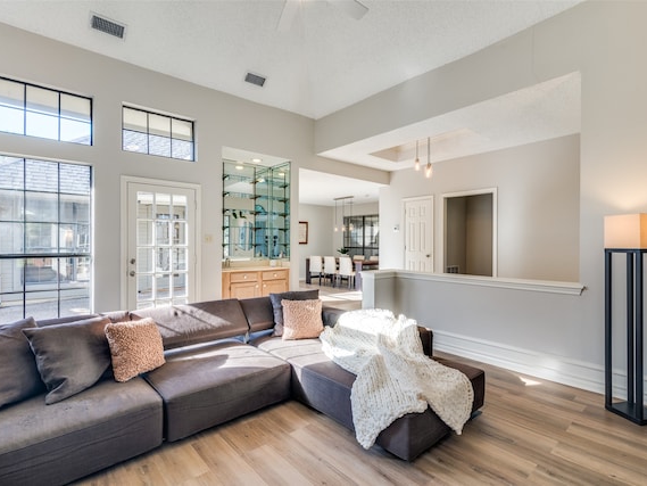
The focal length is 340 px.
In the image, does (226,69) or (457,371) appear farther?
(226,69)

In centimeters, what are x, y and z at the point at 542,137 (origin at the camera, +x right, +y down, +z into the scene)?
(320, -154, 478)

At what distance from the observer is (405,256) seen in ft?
22.4

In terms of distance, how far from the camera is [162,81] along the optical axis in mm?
4245

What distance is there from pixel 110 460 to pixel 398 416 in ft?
5.38

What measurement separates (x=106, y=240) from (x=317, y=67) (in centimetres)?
338

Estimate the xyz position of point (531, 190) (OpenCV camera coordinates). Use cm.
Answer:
(323, -81, 508)

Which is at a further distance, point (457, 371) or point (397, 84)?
point (397, 84)

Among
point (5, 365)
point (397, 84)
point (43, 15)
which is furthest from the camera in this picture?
point (397, 84)

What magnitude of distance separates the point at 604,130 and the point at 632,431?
2.35 m

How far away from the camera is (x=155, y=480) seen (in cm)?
187

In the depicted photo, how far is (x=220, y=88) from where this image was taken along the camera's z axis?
4.63m

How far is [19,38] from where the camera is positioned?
3428 millimetres

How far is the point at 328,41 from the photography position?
3983mm

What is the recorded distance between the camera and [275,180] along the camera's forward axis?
566cm

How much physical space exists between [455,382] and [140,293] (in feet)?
12.0

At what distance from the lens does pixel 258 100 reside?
4.97 meters

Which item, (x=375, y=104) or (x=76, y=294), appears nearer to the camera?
(x=76, y=294)

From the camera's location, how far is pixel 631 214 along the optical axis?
8.08 ft

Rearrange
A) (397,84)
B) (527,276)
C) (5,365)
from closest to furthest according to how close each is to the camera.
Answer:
(5,365) → (397,84) → (527,276)

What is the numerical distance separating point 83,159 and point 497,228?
583 cm

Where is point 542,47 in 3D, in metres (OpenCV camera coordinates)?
(2.06, -1.84, 3.08)

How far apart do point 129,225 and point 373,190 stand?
18.1ft
